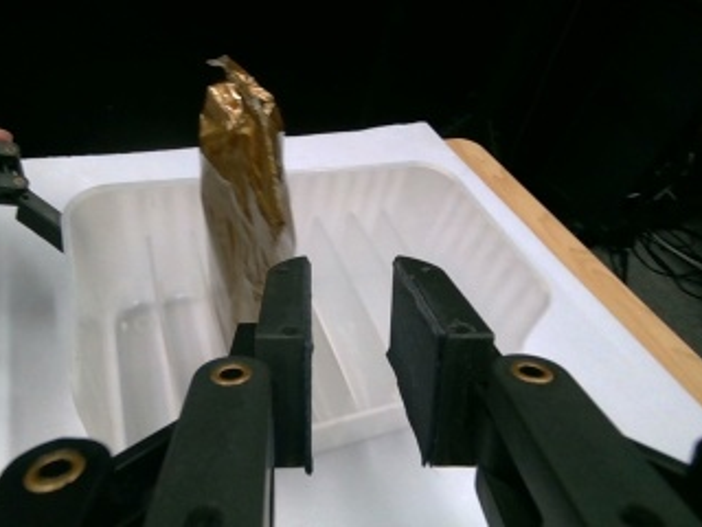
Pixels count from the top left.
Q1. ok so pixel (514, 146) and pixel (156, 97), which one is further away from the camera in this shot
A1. Pixel (514, 146)

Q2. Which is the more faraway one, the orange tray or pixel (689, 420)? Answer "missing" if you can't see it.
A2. missing

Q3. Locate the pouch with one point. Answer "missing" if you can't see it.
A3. (248, 187)

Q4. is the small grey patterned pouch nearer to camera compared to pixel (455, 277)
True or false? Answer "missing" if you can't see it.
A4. missing

